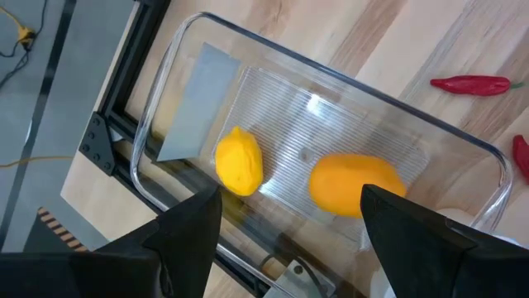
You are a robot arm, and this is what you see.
- What length does the knobbly yellow lemon located at 237,154 have in meters?
- It measures roughly 0.068 m.
- the knobbly yellow lemon located at 237,154, width
I need it in meters.
- That'd be about 0.046 m.
- Tell me the distance between the camera and the knobbly yellow lemon located at 237,154. I need it in meters.
- It's 0.259 m away.
